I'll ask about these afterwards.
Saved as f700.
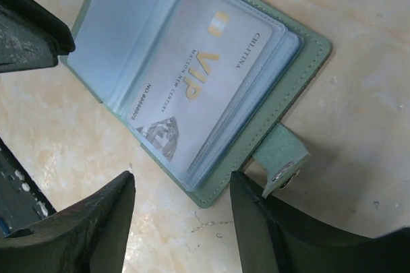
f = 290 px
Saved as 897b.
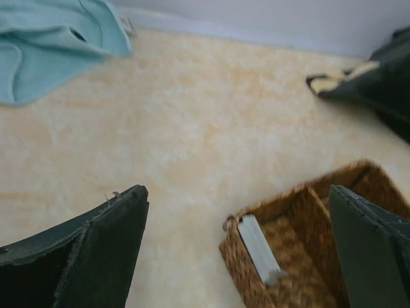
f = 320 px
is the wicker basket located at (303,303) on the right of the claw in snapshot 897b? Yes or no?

yes

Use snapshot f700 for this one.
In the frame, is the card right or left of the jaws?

right

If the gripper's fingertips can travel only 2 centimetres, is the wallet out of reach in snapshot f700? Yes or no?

yes

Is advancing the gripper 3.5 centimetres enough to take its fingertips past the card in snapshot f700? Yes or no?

no

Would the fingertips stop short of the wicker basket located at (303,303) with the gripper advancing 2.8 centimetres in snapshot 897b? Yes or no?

no

